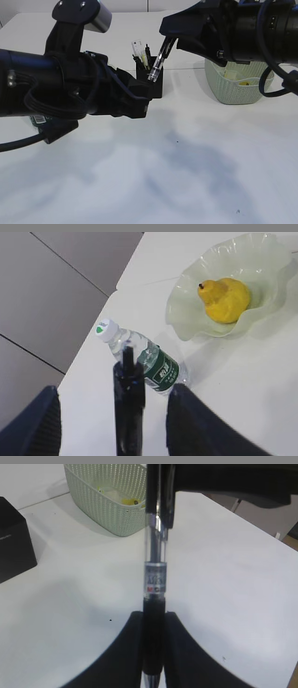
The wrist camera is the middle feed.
[request] does the tool need to go right to center on the yellow pear at (222, 295)
Write 1 for yes and 0 for no.
[reply] 1
[request] Forward distance along the tool axis, fingertips to the yellow pear at (222, 295) in cm? Number only.
[reply] 36.5
